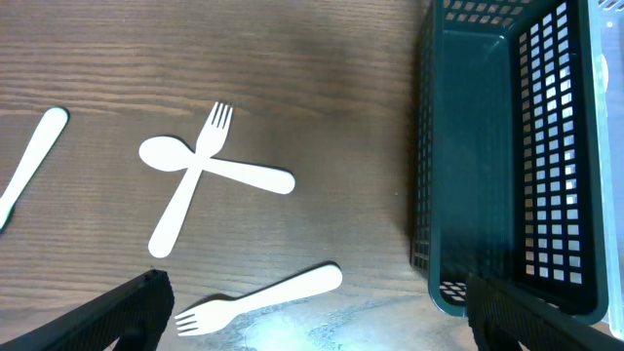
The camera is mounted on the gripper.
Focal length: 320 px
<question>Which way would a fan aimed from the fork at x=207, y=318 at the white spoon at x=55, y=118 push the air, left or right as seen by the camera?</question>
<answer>Left</answer>
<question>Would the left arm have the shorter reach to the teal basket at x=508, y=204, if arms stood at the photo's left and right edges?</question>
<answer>No</answer>
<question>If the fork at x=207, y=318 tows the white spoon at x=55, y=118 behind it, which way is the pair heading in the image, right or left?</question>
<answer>Right</answer>
